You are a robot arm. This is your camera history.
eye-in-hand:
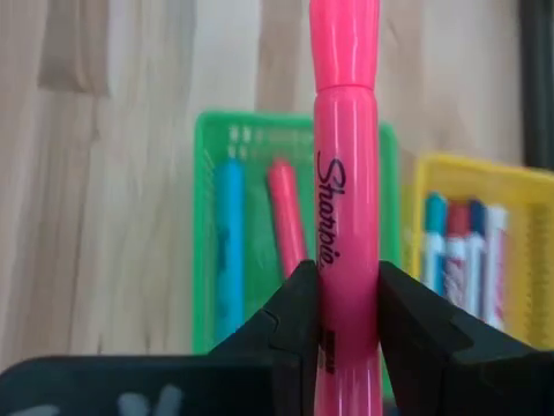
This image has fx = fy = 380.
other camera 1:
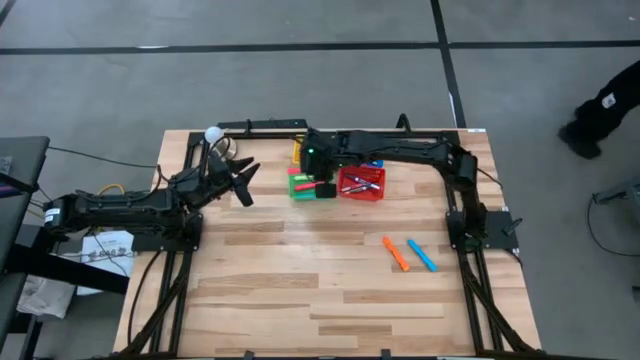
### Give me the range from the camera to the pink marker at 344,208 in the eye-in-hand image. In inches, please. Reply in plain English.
The pink marker at 344,208 in the eye-in-hand image sits about 3.5 inches away.

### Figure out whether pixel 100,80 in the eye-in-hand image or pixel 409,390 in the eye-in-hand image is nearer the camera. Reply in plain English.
Looks like pixel 409,390 in the eye-in-hand image.

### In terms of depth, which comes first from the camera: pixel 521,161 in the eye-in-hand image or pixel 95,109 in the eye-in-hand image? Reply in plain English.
Pixel 95,109 in the eye-in-hand image, I think.

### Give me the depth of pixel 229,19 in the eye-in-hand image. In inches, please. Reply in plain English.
Maybe 10.4 inches.

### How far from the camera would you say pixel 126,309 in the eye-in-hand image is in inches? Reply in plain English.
Its depth is about 9.2 inches.

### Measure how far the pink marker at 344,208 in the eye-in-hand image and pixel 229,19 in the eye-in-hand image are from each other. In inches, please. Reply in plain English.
That's roughly 8.8 inches.

